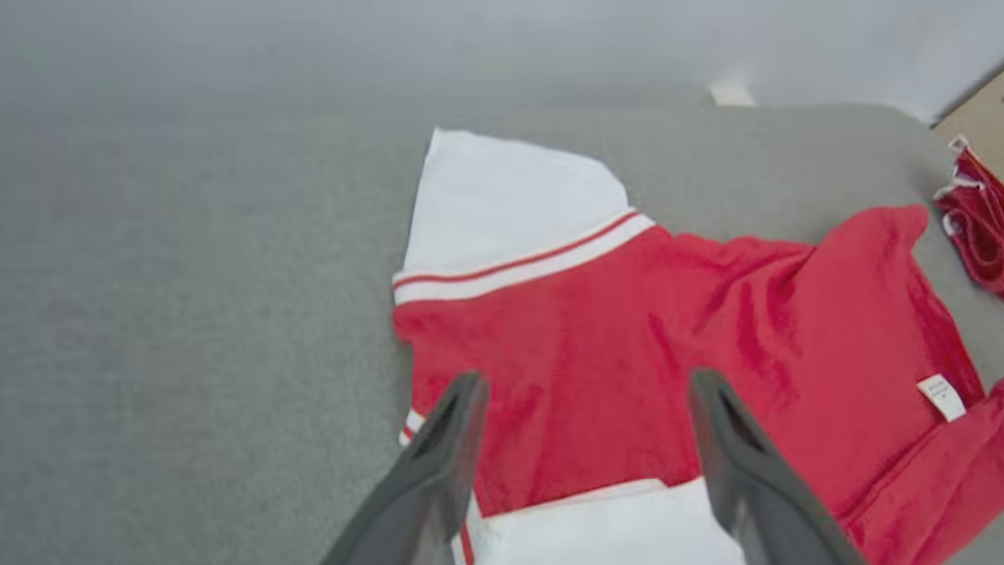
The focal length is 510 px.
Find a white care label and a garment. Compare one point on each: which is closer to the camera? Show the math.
White care label: pixel (935, 386), depth ≈ 34.0 cm
Garment: pixel (571, 301), depth ≈ 26.6 cm
Depths: 26.6 < 34.0
Closer to the camera: garment
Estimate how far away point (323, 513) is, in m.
0.193
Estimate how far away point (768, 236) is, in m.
0.365
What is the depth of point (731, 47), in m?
0.715
